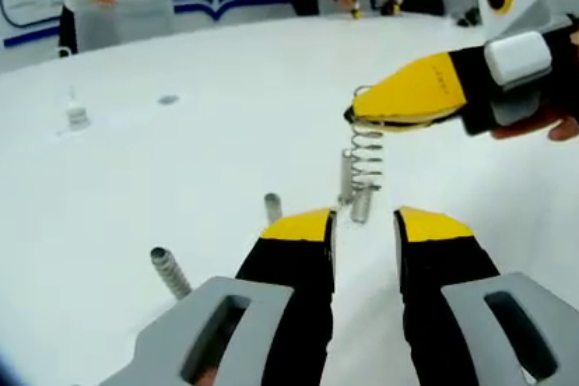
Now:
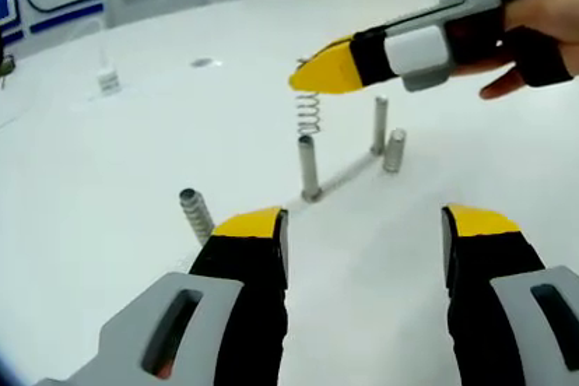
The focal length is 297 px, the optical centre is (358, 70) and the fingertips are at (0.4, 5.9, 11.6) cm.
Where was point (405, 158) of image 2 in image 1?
[373, 208]
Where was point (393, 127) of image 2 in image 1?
[359, 177]
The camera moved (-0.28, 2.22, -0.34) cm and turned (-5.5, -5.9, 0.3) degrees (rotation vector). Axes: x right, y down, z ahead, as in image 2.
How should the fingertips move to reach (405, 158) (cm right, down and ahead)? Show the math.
In image 1: (373, 208)
Lens distortion: too large to triangulate
Depth by eye ~ 27.1 cm
Right of the camera ~ 4.4 cm
Down from the camera ~ 8.3 cm
From the fingertips = (right, down, depth) - fingertips = (4.4, 8.3, 27.1) - (0.4, 5.9, 11.6) = (4.0, 2.4, 15.5) cm
Between the fingers? no
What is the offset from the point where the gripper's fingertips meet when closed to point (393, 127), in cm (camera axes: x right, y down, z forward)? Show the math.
In image 1: (359, 177)
Lens distortion: too large to triangulate
Depth by eye ~ 31.8 cm
Right of the camera ~ 3.8 cm
Down from the camera ~ 6.3 cm
From the fingertips = (right, down, depth) - fingertips = (3.8, 6.3, 31.8) - (0.4, 5.9, 11.6) = (3.4, 0.4, 20.2) cm
Between the fingers? no
